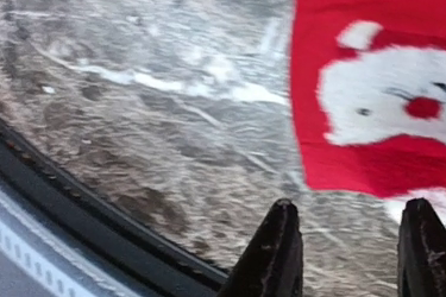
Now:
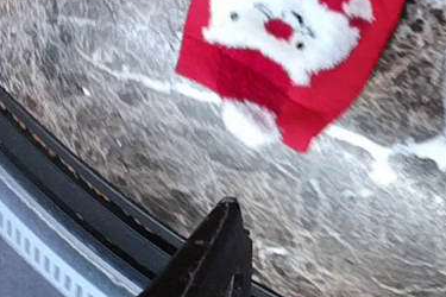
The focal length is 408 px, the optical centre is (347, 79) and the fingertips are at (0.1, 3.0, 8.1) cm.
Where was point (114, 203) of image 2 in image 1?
[91, 205]
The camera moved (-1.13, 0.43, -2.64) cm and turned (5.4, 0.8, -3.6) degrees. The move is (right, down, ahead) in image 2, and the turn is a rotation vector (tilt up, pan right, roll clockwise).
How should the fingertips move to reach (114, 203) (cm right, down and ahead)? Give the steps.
Match in image 1: (91, 205)
Lens distortion: too large to triangulate
Estimated depth ≈ 20.2 cm
Right of the camera ≈ -13.4 cm
Down from the camera ≈ 7.2 cm
Offset = (right, down, depth) − fingertips = (-13.4, 7.2, 20.2) − (0.1, 3.0, 8.1) = (-13.5, 4.2, 12.1) cm
If I closed now, would that point be between the fingertips? no
